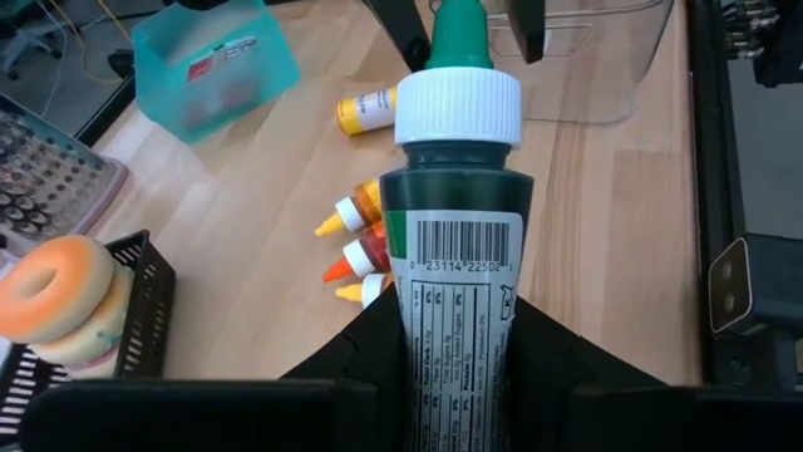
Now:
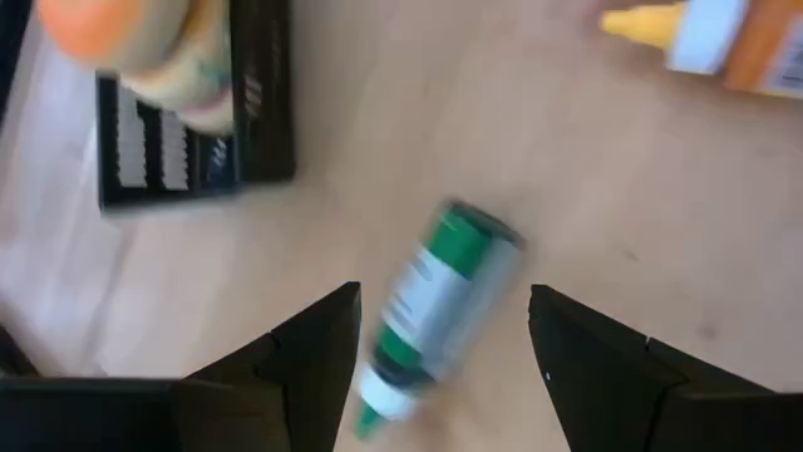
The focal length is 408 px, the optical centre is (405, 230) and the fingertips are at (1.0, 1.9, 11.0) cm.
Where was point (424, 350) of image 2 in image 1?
out of view
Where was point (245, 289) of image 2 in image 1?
out of view
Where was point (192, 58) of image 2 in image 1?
[94, 328]
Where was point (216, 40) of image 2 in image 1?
[115, 316]
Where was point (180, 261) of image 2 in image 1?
out of view
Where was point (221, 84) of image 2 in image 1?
[111, 344]
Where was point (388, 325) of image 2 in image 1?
out of view
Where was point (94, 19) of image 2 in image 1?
[32, 309]
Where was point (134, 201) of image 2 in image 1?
out of view
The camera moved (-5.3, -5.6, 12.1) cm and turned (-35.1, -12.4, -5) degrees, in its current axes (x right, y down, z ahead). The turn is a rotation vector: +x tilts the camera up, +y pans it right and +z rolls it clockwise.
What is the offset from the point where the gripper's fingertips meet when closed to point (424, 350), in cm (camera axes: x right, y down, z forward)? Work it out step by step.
Same point in image 1: out of view, so can't triangulate
Estimated depth: about 16.7 cm
Right of the camera = (x - centre x) * depth / focal length = (424 - 405) * 16.7 / 408 = 0.8 cm
Down from the camera = (y - centre y) * depth / focal length = (350 - 230) * 16.7 / 408 = 4.9 cm
From the fingertips = (right, down, depth) - fingertips = (0.8, 4.9, 16.7) - (1.0, 1.9, 11.0) = (-0.2, 3.0, 5.7) cm
Between the fingers? no
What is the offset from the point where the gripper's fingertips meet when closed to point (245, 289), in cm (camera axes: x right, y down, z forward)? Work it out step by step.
Same point in image 1: out of view, so can't triangulate
Estimated depth: about 25.1 cm
Right of the camera = (x - centre x) * depth / focal length = (245 - 405) * 25.1 / 408 = -9.8 cm
Down from the camera = (y - centre y) * depth / focal length = (289 - 230) * 25.1 / 408 = 3.6 cm
From the fingertips = (right, down, depth) - fingertips = (-9.8, 3.6, 25.1) - (1.0, 1.9, 11.0) = (-10.8, 1.7, 14.1) cm
Between the fingers? no
